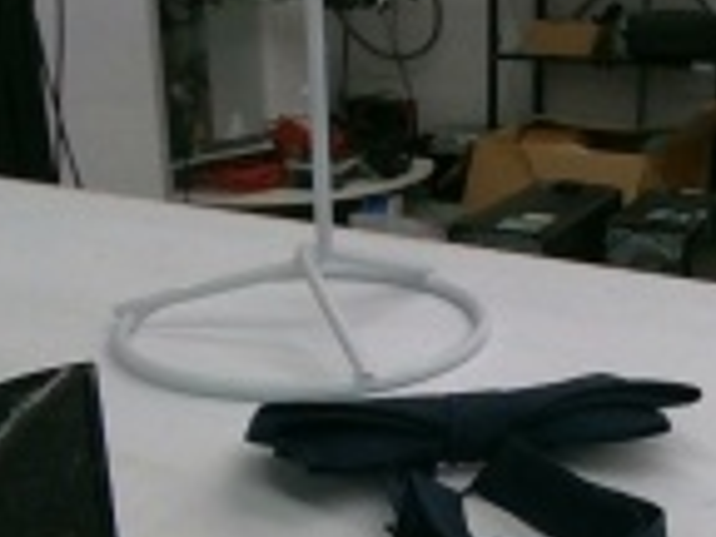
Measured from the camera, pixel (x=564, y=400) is twenty-nine centimetres away.
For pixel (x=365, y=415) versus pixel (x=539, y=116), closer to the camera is pixel (x=365, y=415).
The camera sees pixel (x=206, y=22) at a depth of three hundred thirty-seven centimetres.
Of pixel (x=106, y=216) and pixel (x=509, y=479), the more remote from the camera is pixel (x=106, y=216).
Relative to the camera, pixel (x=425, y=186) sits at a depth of three hundred forty centimetres.
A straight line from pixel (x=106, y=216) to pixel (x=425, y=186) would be two hundred eighty-three centimetres long.
